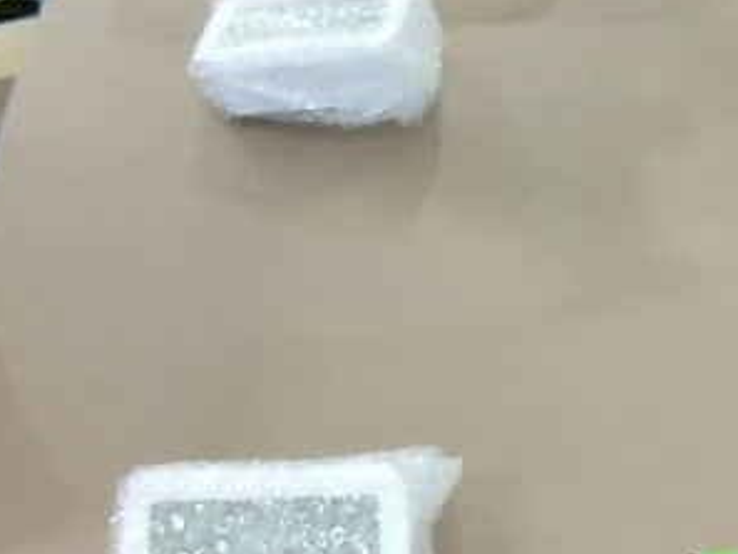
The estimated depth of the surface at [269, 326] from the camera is 51.6 cm.
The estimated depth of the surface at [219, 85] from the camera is 56.0 cm.
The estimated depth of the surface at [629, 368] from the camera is 47.5 cm.
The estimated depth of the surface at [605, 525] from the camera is 43.5 cm.
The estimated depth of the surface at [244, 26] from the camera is 55.9 cm.
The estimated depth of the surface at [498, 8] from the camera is 61.9 cm.
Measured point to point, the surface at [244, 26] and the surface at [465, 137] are 15.8 cm apart.
